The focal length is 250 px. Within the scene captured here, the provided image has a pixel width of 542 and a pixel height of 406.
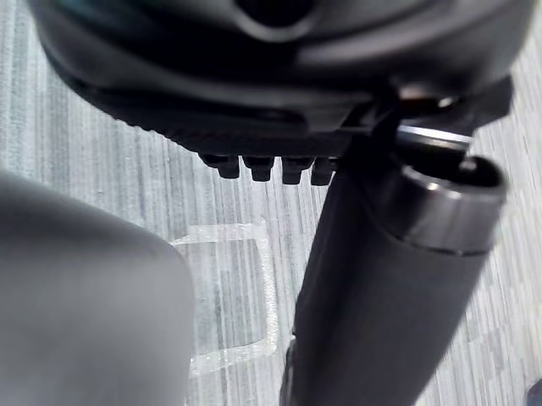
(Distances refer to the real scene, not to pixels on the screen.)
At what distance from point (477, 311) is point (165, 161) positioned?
1.20 m

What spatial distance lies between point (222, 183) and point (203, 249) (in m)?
0.16

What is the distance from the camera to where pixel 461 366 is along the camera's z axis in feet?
2.92

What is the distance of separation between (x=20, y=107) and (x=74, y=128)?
8.6 cm

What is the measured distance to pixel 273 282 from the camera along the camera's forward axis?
0.62 meters

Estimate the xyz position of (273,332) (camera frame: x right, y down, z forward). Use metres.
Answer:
(-0.021, 0.280, 0.611)

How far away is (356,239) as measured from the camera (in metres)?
0.05

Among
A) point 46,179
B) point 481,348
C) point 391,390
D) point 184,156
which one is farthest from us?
point 481,348

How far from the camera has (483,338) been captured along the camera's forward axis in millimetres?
973

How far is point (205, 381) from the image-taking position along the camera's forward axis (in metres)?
0.53

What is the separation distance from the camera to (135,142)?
514mm

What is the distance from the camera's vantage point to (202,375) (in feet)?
1.73

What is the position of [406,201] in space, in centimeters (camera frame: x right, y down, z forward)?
(2.0, -0.3, 4.1)

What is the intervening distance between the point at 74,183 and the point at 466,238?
586 mm

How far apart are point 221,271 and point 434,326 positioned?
21.69 inches

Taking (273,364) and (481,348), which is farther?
(481,348)

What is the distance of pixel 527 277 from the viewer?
3.949 feet

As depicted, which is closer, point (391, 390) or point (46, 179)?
point (391, 390)

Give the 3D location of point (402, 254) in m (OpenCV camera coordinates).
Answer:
(0.022, 0.007, 0.045)

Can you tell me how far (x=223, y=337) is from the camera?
55.6 cm

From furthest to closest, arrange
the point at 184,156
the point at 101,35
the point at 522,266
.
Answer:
1. the point at 522,266
2. the point at 184,156
3. the point at 101,35

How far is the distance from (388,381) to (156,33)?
0.268 ft

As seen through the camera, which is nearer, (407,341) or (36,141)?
(407,341)
